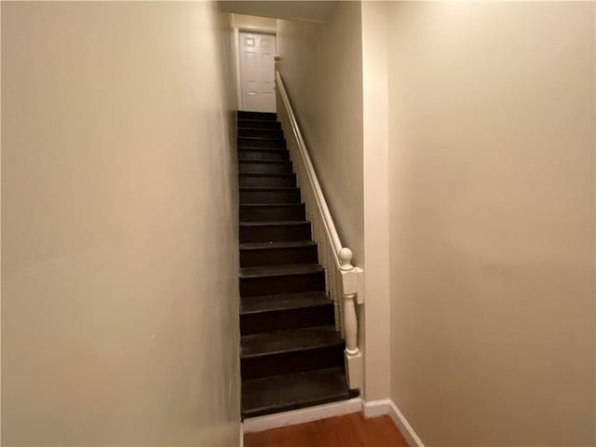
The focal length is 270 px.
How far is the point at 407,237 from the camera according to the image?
1350 mm

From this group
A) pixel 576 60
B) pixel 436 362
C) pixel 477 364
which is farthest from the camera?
pixel 436 362

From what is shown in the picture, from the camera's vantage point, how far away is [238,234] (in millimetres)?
2357

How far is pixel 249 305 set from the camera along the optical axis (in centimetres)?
192

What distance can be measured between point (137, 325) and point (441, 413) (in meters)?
1.40

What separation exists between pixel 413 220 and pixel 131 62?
1.25m

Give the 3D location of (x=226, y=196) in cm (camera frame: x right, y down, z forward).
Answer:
(-37, -14, 141)

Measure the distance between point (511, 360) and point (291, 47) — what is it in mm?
3460

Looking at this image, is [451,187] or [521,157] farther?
[451,187]

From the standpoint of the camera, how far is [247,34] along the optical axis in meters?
4.49

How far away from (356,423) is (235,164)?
1979 mm

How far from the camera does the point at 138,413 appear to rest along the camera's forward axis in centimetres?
29

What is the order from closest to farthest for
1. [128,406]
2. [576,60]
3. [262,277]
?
1. [128,406]
2. [576,60]
3. [262,277]

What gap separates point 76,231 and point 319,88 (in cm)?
229

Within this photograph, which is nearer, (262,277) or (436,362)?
(436,362)

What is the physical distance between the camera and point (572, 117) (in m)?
0.65

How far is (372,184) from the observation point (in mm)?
1459

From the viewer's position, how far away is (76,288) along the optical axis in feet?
0.68

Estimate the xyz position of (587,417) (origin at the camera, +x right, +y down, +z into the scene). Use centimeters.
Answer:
(70, 47, 65)

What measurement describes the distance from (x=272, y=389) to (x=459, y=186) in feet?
4.92

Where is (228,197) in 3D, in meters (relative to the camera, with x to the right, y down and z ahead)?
(-0.39, -0.14, 1.53)

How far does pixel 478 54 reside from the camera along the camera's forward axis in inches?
35.8
